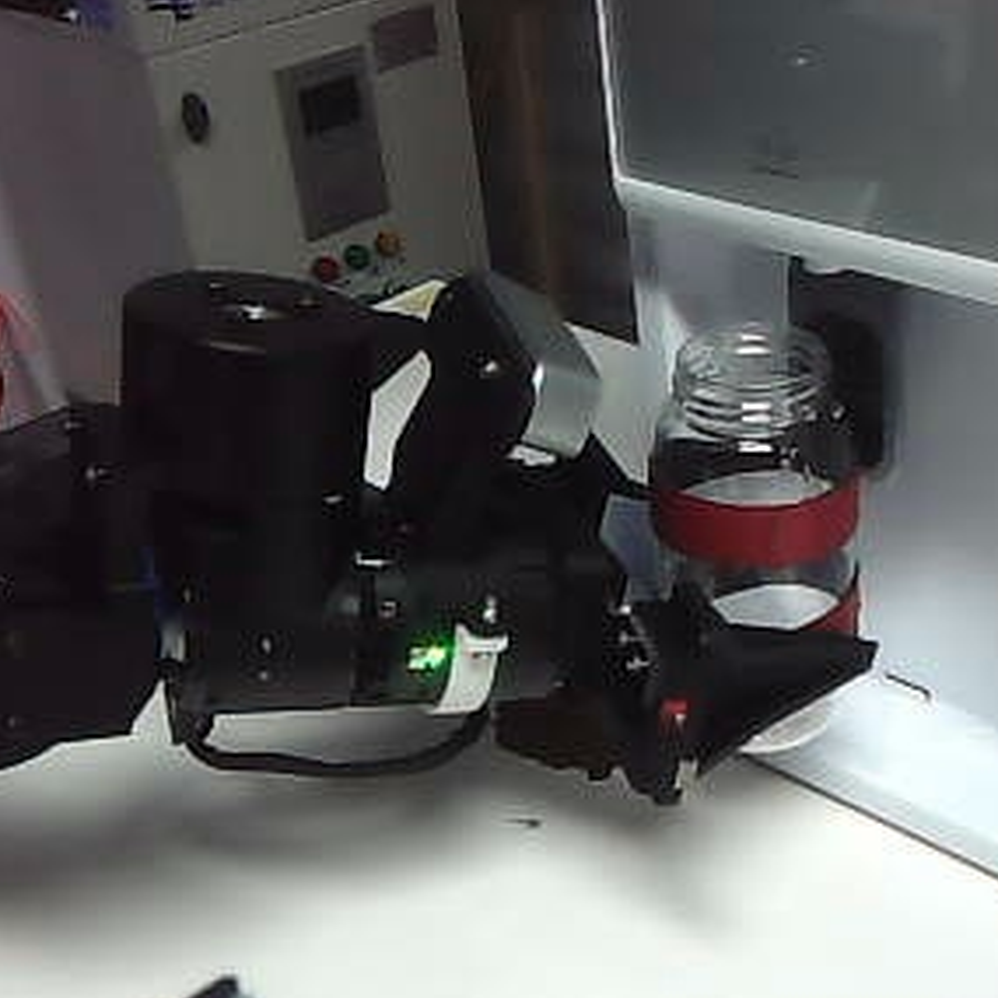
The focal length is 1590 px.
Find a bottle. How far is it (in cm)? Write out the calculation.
Location: (754, 481)
Endpoints: (752, 327), (752, 621)
Size in pixels = 621 - 327 = 294 px
True size ~ 8.7 cm
Distance from the camera = focal length * true size / size in pixels = 1590 * 8.7 / 294 = 47.1 cm
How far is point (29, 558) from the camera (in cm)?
40.4
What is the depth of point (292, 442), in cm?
40.2
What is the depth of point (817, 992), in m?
0.500
